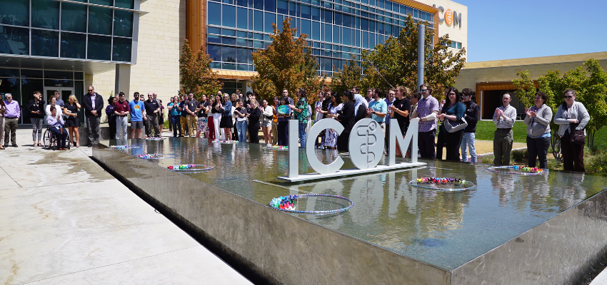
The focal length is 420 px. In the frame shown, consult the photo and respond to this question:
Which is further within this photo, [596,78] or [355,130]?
[596,78]

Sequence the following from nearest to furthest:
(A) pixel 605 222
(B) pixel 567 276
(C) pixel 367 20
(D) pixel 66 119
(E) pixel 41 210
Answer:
(B) pixel 567 276, (A) pixel 605 222, (E) pixel 41 210, (D) pixel 66 119, (C) pixel 367 20

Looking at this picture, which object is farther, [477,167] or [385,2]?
[385,2]

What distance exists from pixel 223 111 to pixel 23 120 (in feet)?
65.0

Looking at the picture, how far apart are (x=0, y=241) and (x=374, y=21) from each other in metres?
42.8

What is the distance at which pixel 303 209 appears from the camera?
3420mm

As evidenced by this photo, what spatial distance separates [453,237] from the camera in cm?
273

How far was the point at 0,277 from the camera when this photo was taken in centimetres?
364

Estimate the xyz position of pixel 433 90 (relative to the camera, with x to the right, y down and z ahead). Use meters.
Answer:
(4.89, -1.98, 15.91)

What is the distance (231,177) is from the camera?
5090mm

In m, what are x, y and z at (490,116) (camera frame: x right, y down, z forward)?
(20.88, -2.91, 47.12)

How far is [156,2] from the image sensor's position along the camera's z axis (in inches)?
1237

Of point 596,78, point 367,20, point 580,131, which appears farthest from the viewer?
point 367,20

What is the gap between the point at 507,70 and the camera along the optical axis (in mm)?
42281

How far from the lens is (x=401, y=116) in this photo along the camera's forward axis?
31.1ft

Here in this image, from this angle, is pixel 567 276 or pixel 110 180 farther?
pixel 110 180

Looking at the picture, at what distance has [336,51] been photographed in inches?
1587

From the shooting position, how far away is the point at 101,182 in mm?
8289

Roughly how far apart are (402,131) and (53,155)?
10.1 m

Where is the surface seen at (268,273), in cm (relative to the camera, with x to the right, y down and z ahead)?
(-29, 107, 342)

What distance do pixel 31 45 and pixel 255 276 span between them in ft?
82.4

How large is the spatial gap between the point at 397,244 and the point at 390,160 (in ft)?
11.1

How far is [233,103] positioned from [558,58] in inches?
1885
